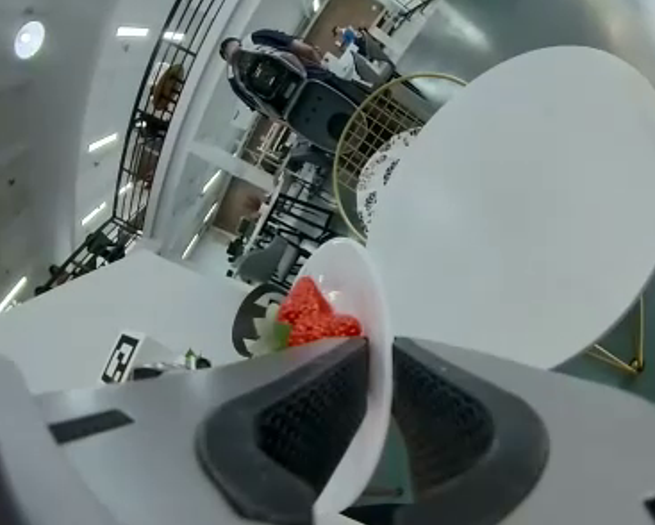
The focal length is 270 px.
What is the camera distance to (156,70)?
3845 millimetres

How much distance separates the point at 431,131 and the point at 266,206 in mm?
2422

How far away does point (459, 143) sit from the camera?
380 mm

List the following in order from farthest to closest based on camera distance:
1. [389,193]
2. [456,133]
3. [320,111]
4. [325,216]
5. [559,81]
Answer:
[325,216], [320,111], [389,193], [456,133], [559,81]

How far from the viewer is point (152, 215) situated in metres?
5.401

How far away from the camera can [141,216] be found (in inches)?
229.73

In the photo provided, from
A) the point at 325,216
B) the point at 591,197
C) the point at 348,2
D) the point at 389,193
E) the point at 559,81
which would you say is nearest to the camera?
the point at 591,197

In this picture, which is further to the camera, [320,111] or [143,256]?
[143,256]

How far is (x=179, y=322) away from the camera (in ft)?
10.080

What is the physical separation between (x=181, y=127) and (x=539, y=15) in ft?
17.491

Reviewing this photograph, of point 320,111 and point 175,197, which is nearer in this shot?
point 320,111

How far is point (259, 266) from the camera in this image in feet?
7.371

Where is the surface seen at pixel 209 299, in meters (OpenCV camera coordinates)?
(-1.570, 0.509, 3.630)

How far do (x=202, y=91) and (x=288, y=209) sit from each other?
9.838 ft

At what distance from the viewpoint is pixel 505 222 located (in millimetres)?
256

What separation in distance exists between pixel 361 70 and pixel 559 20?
55.27 inches

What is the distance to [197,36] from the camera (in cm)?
351.3

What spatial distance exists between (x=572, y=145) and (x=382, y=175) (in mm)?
664

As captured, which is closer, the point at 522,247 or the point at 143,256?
the point at 522,247

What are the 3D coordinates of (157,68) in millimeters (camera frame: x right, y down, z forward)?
(-3226, -3234, 3826)

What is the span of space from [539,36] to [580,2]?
1.173ft

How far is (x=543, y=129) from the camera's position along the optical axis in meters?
0.228

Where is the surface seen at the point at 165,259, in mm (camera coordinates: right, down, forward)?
(-2360, 24, 3805)
